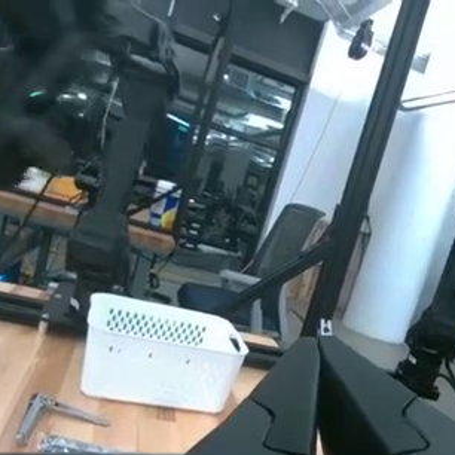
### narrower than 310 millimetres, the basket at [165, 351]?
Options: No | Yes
Yes

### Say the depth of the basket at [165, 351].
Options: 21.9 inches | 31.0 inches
21.9 inches

